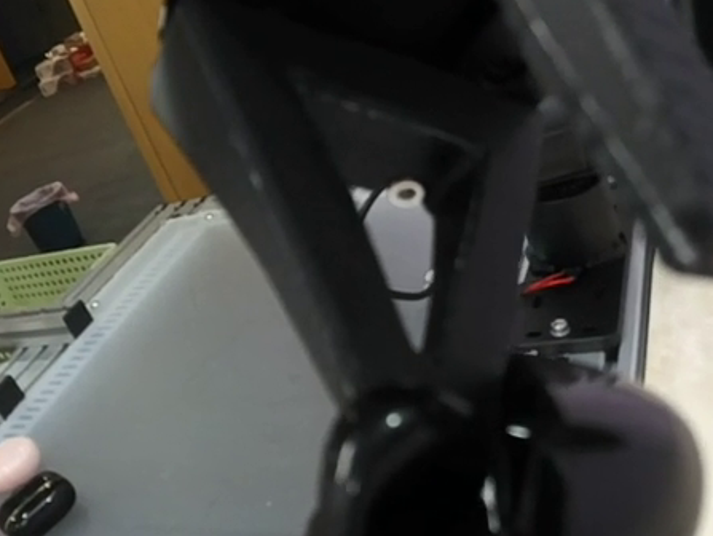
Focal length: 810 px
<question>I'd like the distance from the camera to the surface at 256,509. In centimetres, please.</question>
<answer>45.6 centimetres</answer>
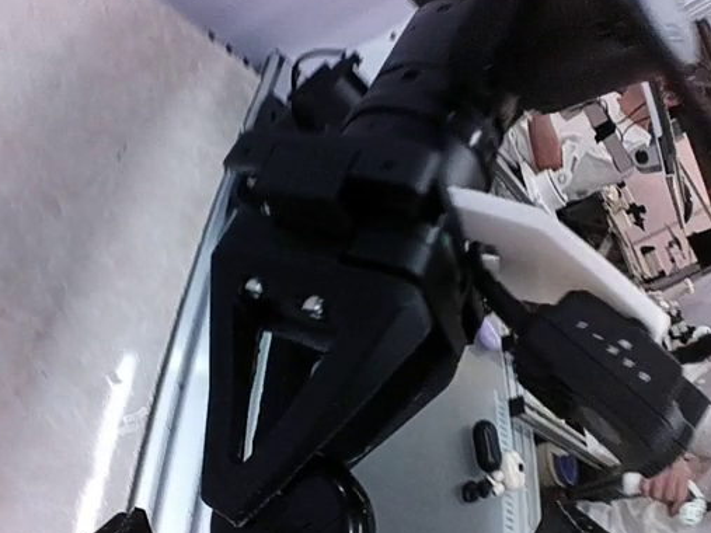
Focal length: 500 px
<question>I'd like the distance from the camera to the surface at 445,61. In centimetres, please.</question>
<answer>16.2 centimetres</answer>
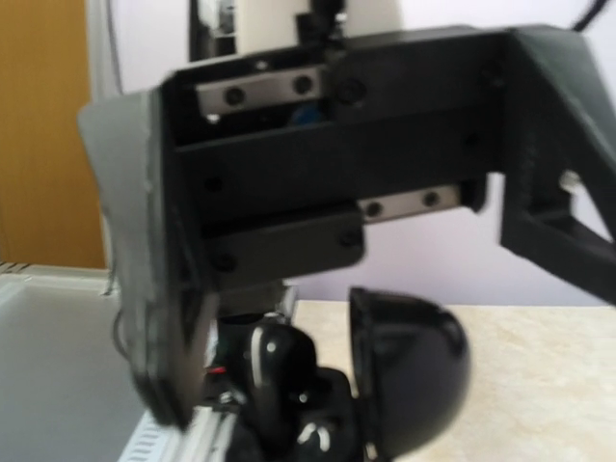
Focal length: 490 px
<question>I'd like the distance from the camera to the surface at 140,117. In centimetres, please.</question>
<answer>11.0 centimetres</answer>
